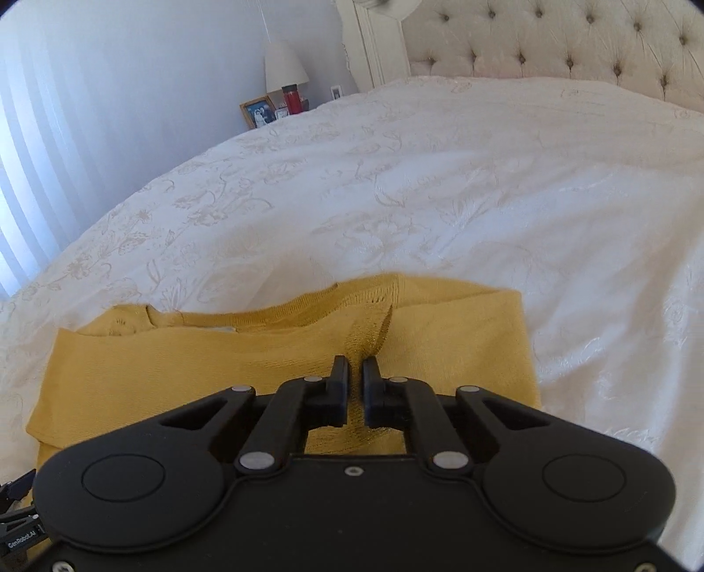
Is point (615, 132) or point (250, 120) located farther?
point (250, 120)

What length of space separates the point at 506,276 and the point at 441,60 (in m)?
1.002

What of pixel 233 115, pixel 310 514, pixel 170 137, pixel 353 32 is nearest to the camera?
pixel 310 514

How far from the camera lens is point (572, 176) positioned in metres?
0.281

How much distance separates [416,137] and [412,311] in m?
0.368

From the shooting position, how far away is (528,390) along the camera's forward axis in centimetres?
15.7

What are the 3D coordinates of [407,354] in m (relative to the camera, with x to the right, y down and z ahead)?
(0.029, 0.038, 0.186)

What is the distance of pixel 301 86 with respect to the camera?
1.277 meters

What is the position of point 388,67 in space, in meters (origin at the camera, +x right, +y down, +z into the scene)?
(0.120, -0.836, 1.034)

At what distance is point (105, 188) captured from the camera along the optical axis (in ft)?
3.244

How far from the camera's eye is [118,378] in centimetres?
21.3

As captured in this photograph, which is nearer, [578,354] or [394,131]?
[578,354]

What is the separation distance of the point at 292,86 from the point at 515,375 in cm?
127.3

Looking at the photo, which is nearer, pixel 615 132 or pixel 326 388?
pixel 326 388

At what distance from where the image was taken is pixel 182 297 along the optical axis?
28.9 cm

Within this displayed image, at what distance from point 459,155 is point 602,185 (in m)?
0.175

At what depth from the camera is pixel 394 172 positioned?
0.362 meters

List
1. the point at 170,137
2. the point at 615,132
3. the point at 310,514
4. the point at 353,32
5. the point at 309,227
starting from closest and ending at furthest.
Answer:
the point at 310,514 → the point at 309,227 → the point at 615,132 → the point at 353,32 → the point at 170,137

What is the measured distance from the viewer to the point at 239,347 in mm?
217

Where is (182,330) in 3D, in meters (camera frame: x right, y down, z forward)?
(-0.139, 0.033, 0.235)

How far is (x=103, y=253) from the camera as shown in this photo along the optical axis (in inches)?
17.10

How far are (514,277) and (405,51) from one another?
3.646ft

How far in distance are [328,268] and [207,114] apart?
4.595 ft
